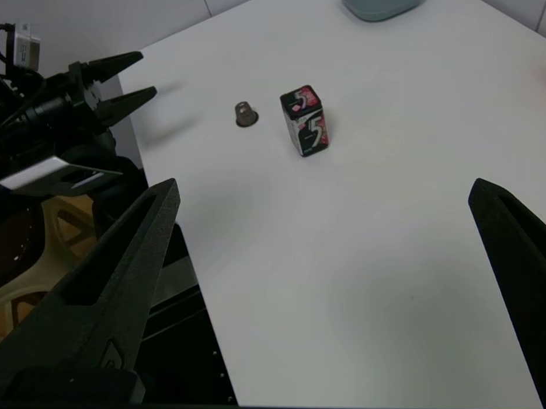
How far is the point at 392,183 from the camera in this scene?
0.444 meters

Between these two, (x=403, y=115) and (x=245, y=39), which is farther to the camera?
(x=245, y=39)

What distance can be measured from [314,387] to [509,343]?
6.94 inches

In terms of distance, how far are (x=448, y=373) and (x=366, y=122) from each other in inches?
12.71

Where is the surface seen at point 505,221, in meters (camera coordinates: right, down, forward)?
(0.064, 0.005, 0.101)

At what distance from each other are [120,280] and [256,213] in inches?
15.02

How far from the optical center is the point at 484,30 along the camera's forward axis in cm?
56.2

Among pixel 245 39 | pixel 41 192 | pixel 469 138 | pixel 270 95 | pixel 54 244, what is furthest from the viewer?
pixel 54 244

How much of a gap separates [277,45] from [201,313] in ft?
1.544

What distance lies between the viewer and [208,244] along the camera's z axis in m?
0.457

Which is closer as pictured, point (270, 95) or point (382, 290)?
point (382, 290)

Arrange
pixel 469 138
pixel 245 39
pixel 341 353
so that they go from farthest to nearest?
pixel 245 39
pixel 469 138
pixel 341 353

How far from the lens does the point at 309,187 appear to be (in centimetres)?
47.0

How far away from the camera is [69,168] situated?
0.391m

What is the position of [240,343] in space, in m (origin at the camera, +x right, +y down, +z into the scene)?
(-0.032, 0.139, 0.378)

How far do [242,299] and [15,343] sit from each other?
1.127 ft

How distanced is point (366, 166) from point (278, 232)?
13.8 cm

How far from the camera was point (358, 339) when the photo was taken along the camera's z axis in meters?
0.353

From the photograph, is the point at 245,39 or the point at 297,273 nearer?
the point at 297,273

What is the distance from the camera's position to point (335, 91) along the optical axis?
56.1cm

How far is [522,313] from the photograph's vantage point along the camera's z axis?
9.2cm

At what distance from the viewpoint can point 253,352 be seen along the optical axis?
37.1 cm

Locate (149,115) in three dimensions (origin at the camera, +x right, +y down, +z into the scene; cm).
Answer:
(-20.5, -14.9, 63.9)
